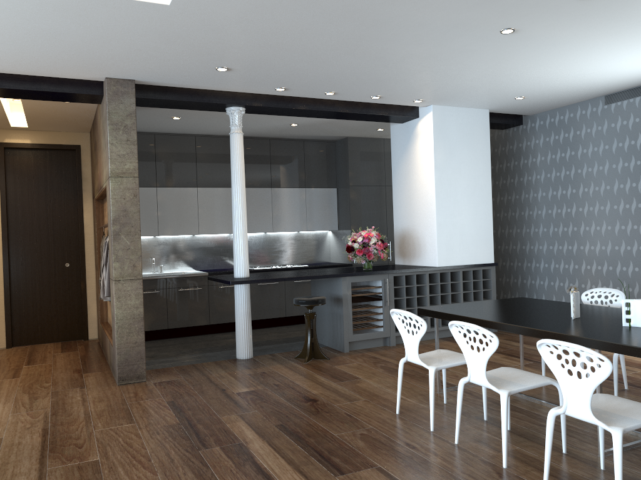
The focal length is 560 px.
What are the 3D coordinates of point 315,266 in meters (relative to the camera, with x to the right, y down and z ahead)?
(-0.08, 0.42, 8.79)

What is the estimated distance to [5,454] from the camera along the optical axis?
3710mm

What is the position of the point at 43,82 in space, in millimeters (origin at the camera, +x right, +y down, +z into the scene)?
(-2697, -1539, 5405)

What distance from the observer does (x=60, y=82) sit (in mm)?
5470

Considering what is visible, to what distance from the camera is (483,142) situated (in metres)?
7.39

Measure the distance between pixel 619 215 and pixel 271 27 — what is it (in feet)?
16.1

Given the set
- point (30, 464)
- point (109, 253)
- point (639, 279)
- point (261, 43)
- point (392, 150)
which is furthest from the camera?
point (392, 150)

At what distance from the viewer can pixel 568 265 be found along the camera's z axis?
7432 millimetres

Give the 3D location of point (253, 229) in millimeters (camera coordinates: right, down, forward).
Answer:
(-1068, -174, 8809)

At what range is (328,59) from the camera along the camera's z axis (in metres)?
5.06

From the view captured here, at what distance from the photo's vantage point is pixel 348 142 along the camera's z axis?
908cm

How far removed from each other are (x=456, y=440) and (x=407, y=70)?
354 cm

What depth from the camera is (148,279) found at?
770 cm

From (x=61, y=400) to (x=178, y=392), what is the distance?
1.02 meters

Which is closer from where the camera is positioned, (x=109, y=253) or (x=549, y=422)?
(x=549, y=422)

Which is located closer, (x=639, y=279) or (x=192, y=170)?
(x=639, y=279)

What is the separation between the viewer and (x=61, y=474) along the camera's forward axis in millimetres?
3355

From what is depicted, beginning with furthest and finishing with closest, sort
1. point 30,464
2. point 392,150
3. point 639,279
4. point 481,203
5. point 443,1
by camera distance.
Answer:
1. point 392,150
2. point 481,203
3. point 639,279
4. point 443,1
5. point 30,464

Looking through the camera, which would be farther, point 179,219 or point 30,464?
point 179,219

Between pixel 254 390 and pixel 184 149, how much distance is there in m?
4.53

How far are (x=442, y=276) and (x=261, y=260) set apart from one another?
3232mm

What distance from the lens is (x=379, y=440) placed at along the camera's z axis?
3.73 meters

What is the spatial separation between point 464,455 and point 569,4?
3221mm
